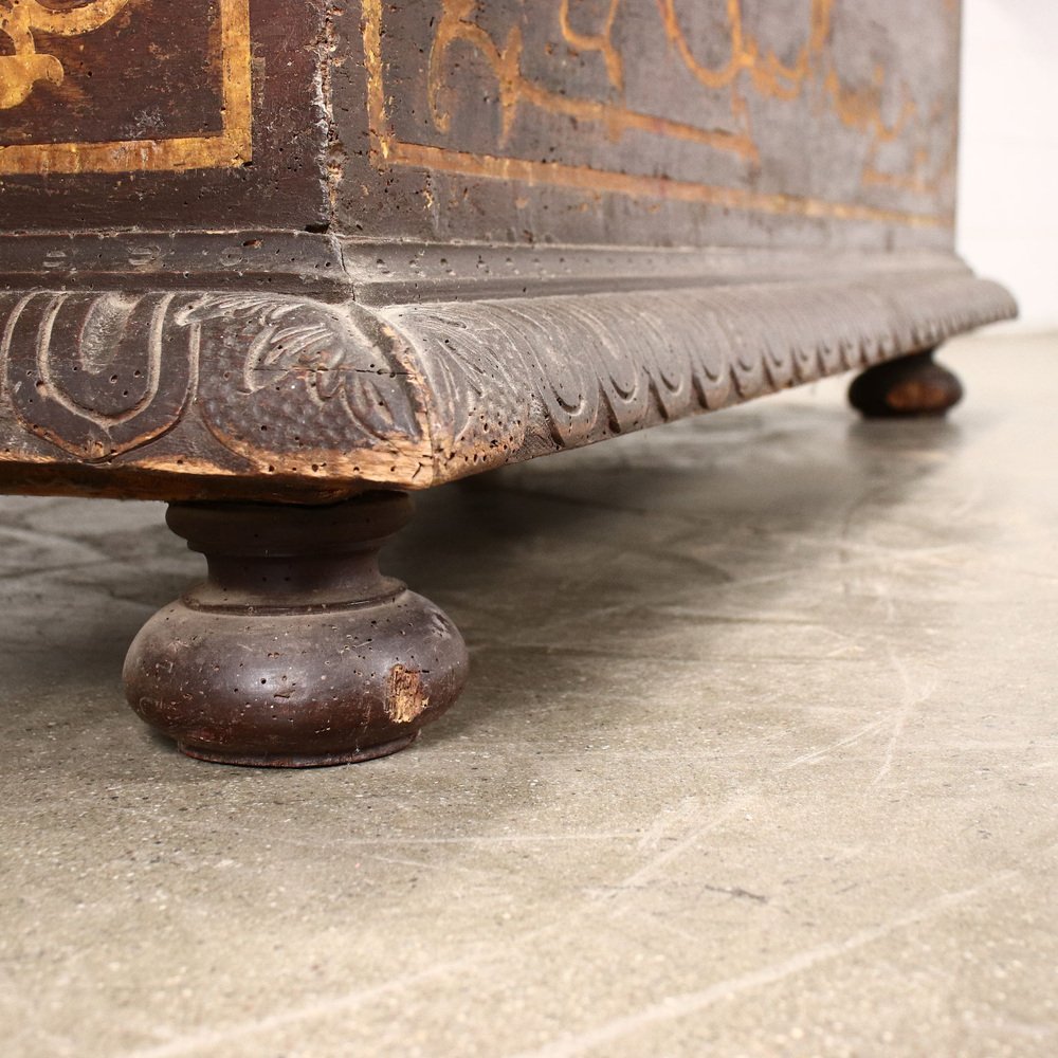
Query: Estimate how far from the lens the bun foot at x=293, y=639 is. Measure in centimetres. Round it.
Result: ~70 cm
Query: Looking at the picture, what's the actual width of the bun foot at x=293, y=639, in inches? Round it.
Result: ~5 in
